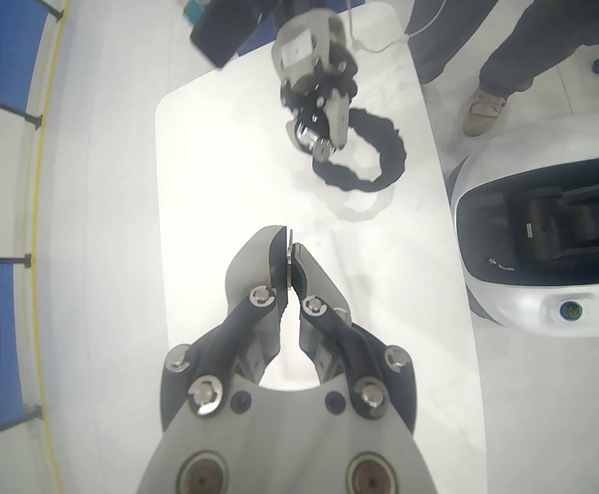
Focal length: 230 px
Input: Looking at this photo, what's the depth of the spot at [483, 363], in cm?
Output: 81.6cm
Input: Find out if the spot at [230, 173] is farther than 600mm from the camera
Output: No
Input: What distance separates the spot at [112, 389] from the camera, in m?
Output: 1.616m
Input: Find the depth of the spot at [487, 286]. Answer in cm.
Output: 60.8cm
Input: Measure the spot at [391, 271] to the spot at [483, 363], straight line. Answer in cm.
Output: 83.9cm
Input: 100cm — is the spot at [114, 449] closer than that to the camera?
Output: No
